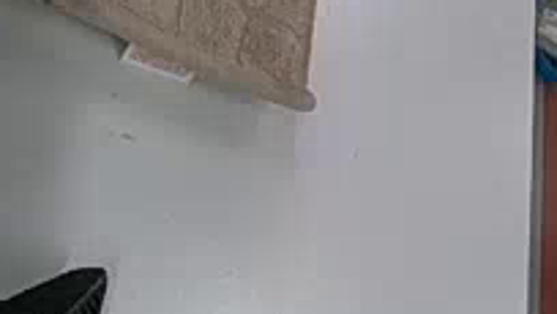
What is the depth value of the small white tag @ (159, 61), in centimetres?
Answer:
approximately 21.5 cm
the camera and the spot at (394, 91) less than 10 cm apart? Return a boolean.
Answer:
false
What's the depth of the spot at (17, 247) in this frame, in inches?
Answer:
approximately 7.2 in
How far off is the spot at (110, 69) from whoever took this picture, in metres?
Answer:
approximately 0.206 m
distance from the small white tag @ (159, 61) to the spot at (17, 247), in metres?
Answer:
approximately 0.076 m
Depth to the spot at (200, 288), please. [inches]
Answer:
approximately 8.7 in
